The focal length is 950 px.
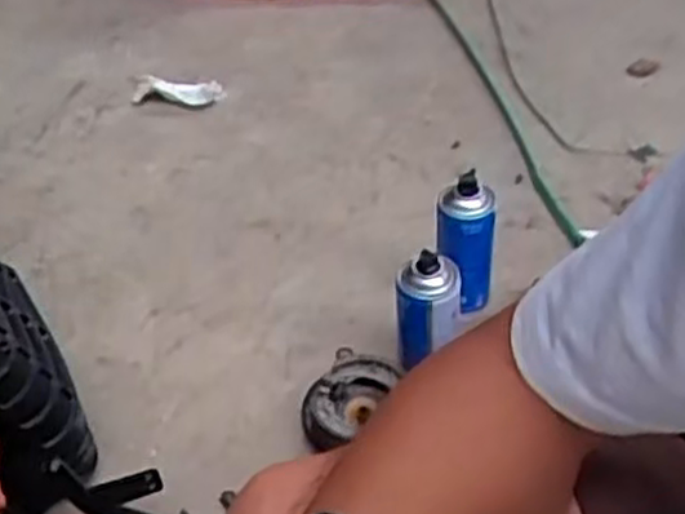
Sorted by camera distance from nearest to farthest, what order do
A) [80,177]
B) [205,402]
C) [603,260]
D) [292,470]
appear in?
[603,260] < [292,470] < [205,402] < [80,177]

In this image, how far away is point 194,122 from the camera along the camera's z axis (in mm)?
1478

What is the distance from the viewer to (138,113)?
1.521 metres

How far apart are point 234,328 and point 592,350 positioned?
0.810 metres

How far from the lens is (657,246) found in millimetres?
352

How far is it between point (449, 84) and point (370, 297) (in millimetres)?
490

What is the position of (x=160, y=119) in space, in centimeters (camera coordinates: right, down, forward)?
(-28.4, -21.5, 148.2)

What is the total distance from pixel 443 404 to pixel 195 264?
874 millimetres

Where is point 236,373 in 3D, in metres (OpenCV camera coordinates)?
(-0.124, 0.136, 1.110)

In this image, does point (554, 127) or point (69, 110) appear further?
point (69, 110)

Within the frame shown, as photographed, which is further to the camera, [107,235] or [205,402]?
[107,235]

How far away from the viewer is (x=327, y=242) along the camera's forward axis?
49.92 inches

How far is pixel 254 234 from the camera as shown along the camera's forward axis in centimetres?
129.5

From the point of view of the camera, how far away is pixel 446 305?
96.3 centimetres

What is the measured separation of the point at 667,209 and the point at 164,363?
84.4 cm

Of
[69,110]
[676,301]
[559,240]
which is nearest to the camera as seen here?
[676,301]

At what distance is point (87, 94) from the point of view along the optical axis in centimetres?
154.6

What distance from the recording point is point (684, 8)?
1.590 m

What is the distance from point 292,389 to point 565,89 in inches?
27.11

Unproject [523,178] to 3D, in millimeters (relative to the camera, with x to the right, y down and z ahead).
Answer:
(248, -107, 1320)

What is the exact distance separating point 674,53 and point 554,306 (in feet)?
4.047

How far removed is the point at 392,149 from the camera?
4.548 ft

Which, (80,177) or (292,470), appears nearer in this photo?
(292,470)
